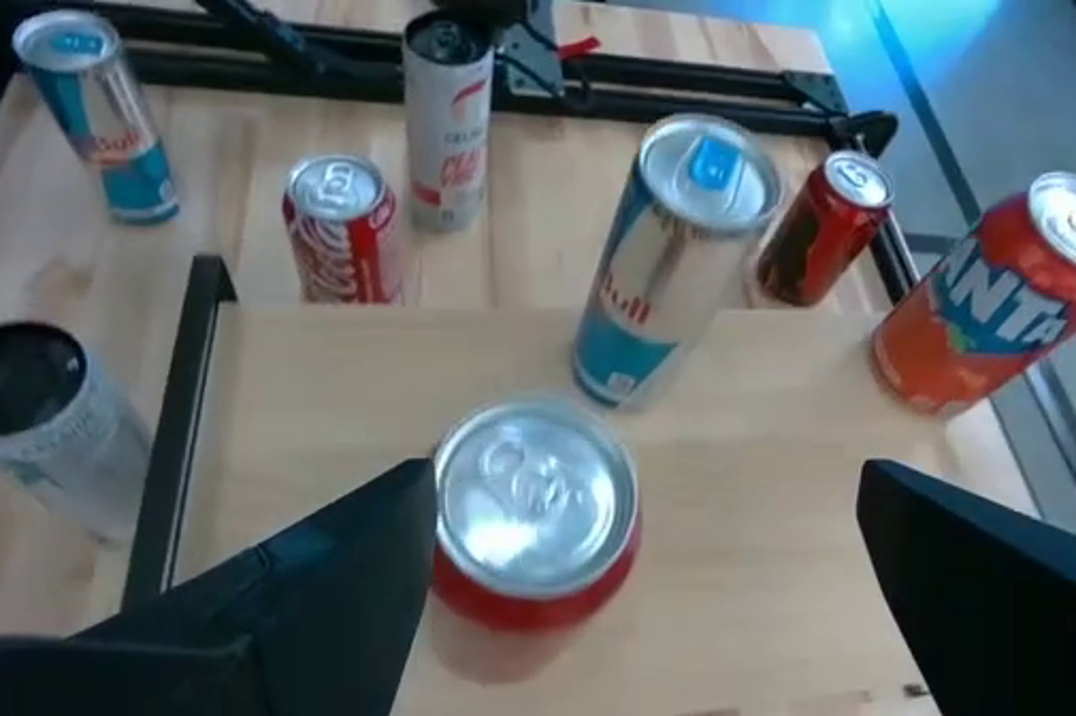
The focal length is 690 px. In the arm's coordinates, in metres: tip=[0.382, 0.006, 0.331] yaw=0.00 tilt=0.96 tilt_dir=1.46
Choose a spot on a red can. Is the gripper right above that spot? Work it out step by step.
Red can: at (531, 516)
Going straight down, the gripper lands at: (587, 628)
Error right in the image ≈ -0.017 m
Error up in the image ≈ 0.024 m
Image right, in the arm's axes = (cos(yaw), sin(yaw)) = (cos(0.00), sin(0.00)) = (1.000, 0.000)
Image up, in the arm's axes = (-sin(yaw), cos(yaw)) = (0.000, 1.000)
Move = error right × image right + error up × image up = -0.017 × (1.000, 0.000) + 0.024 × (0.000, 1.000) = (-0.017, 0.024) m
New position = tip + move = (0.382, 0.006) + (-0.017, 0.024) = (0.365, 0.030) m
Distance to move = √((-0.017)² + 0.024²) = 0.029 m
Lined up (within 0.02 m)? 0.029 ≥ 0.02, so no
